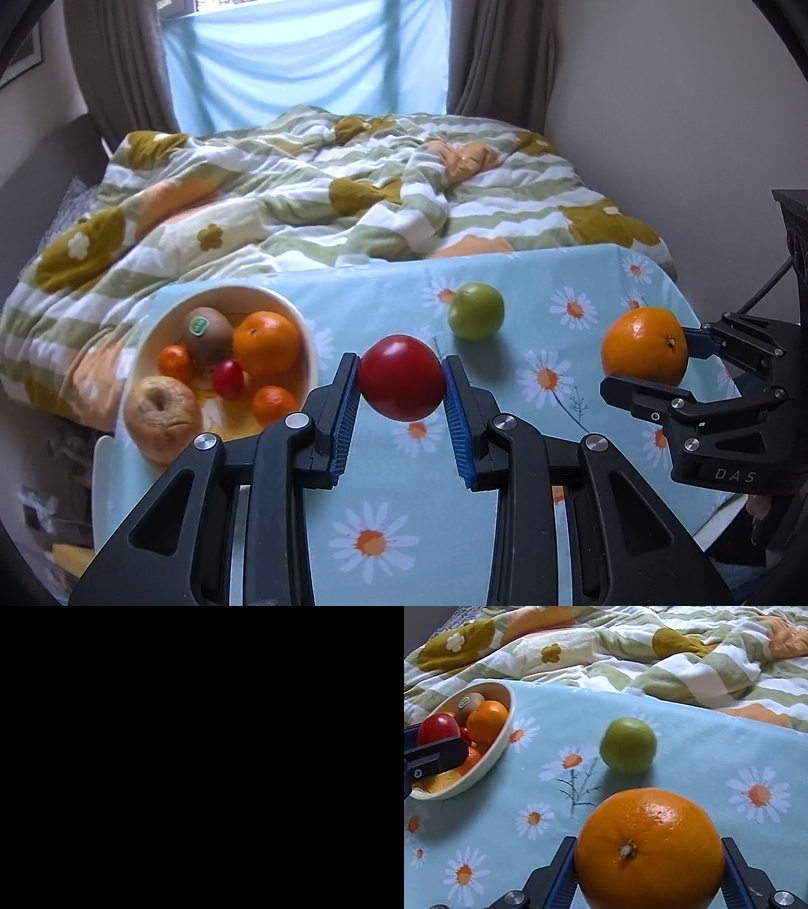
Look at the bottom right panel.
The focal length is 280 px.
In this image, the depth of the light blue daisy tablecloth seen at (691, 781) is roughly 261 millimetres.
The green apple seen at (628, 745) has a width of 49 millimetres.
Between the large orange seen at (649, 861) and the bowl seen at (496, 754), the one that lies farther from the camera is the bowl.
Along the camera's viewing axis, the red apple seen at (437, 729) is 134 millimetres out.
